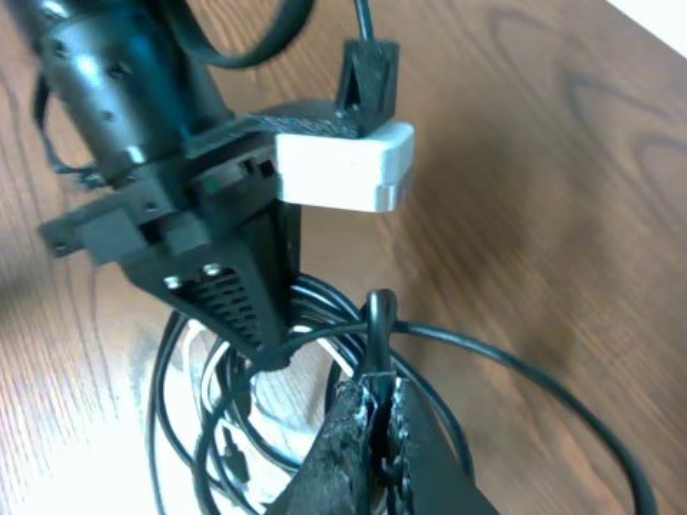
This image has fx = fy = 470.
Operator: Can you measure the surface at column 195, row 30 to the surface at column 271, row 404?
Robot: It's about 0.284 m.
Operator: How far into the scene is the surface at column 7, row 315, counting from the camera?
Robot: The depth is 0.451 m.
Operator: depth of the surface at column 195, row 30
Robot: 0.184 m, roughly.
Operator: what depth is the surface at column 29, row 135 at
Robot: Somewhere near 0.531 m.
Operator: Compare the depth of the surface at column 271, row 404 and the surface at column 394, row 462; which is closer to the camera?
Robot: The surface at column 394, row 462 is closest.
